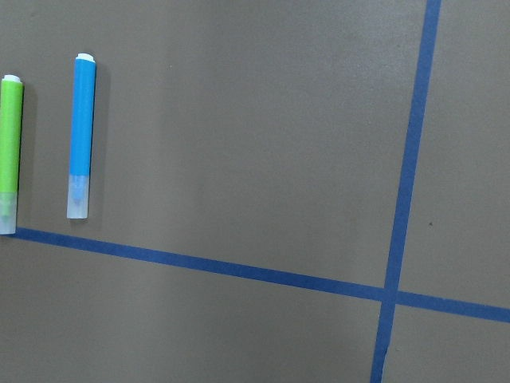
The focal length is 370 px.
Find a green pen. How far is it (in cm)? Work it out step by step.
Location: (9, 152)
Endpoints: (11, 75), (11, 234)
Size in the image = 234 − 75 = 159 px
Physical size ≈ 13.4 cm
Distance from the camera = focal length × physical size / size in the image = 370 × 13.4 / 159 = 31.2 cm
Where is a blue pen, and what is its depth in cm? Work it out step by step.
Location: (81, 136)
Endpoints: (77, 218), (86, 53)
Size in the image = √((86 − 77)² + (218 − 53)²) = 165 px
Physical size ≈ 13.5 cm
Distance from the camera = focal length × physical size / size in the image = 370 × 13.5 / 165 = 30.3 cm
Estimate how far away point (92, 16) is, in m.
0.308
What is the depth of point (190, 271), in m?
0.294
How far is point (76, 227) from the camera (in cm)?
30.9
